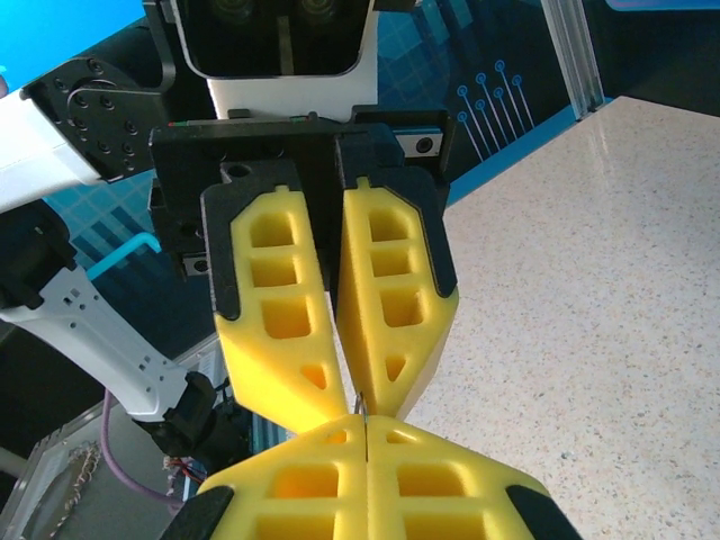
Query: Compare the depth of point (361, 56) and point (351, 475). Which is farther?
Result: point (361, 56)
Query: Work out how far point (215, 342) is from the camera's viewpoint. Give it in meters. Leave out the unit.
Result: 0.843
Query: Can you tell if point (132, 240) is more than 1.6 meters away from the camera? Write 1 for yes and 0 for no.
Result: 0
Query: How far away from the viewer does point (491, 298) sit (meters)? Leave out the unit.
Result: 0.557
Query: Okay, how far behind point (417, 308) does point (689, 195) sit (meters)? Leave out the unit.
Result: 0.398
Query: How far are point (689, 195) and point (351, 475) from each other (meters)? Leave out the unit.
Result: 0.598
